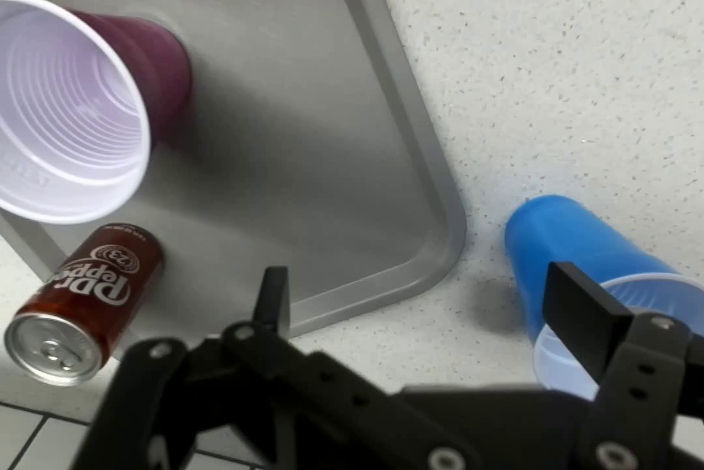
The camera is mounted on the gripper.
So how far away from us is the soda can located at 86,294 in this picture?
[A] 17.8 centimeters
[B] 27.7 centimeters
[B]
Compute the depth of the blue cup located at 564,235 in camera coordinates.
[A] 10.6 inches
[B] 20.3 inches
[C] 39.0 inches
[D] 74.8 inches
[A]
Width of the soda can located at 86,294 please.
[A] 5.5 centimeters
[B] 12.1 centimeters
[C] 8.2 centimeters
[A]
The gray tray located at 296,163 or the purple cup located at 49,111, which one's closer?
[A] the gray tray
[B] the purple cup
[B]
